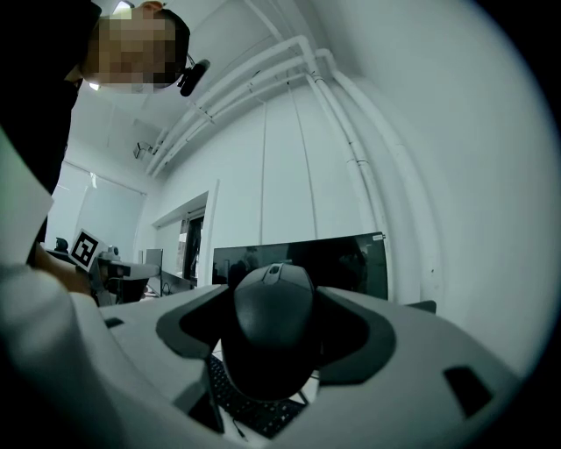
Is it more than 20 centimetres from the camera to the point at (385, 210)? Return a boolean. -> True
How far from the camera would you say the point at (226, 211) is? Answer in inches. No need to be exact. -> 36 inches
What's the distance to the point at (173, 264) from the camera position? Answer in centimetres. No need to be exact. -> 149 centimetres
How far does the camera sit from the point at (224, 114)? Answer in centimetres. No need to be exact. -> 123 centimetres
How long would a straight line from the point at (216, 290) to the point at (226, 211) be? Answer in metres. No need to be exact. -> 0.89 metres
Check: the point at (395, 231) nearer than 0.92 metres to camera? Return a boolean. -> True
